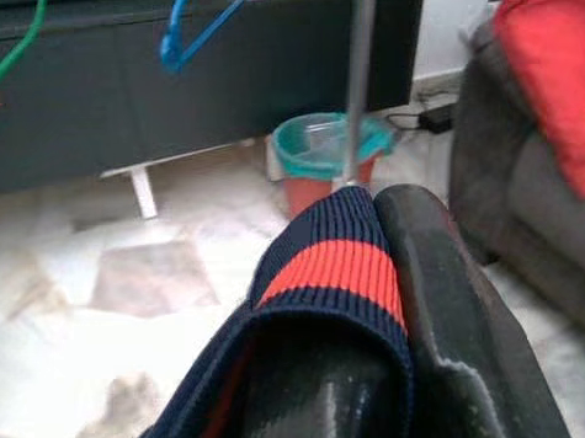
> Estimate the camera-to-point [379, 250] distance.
approximately 6.9 cm
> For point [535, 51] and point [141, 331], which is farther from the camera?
point [141, 331]
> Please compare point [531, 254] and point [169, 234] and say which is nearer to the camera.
point [531, 254]
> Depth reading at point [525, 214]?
approximately 99.0 cm
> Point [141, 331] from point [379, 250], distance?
approximately 109.5 cm
